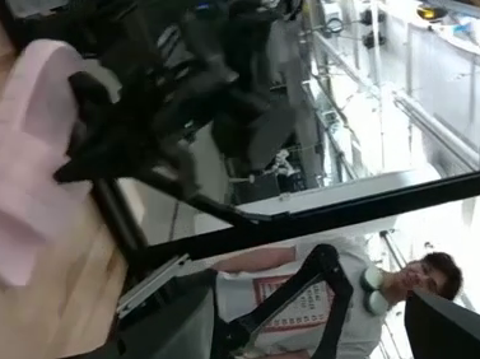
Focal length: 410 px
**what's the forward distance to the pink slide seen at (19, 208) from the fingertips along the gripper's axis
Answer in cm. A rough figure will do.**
23 cm

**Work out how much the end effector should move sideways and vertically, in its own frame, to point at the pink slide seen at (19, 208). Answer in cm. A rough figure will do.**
Left: 23 cm / down: 4 cm

